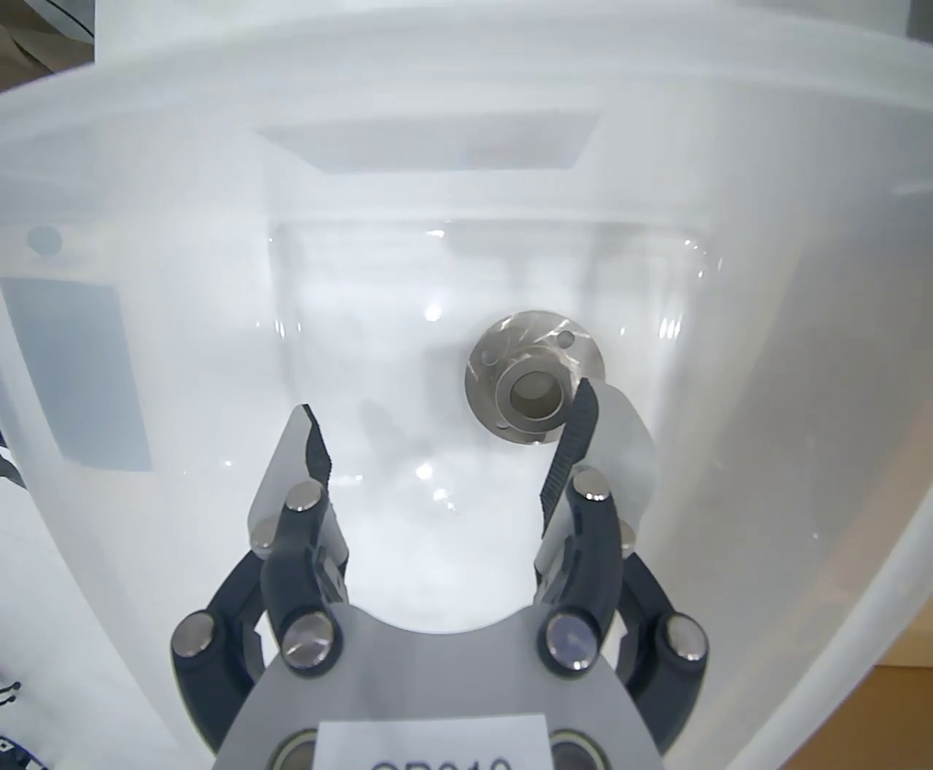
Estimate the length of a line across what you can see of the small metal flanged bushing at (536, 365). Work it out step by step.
Physical size ≈ 6.1 cm
Opposite edges: (487, 429), (571, 320)
Apparent size = √((571 - 487)² + (429 - 320)²) = 138 px
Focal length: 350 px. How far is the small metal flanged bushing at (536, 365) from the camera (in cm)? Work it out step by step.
Distance from the camera = focal length × physical size / apparent size = 350 × 6.1 / 138 = 15.5 cm
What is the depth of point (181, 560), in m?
0.24
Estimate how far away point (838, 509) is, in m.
0.15
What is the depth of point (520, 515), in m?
0.19
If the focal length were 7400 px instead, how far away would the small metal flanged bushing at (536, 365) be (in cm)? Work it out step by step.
Distance from the camera = focal length × physical size / apparent size = 7400 × 6.1 / 138 = 327.1 cm
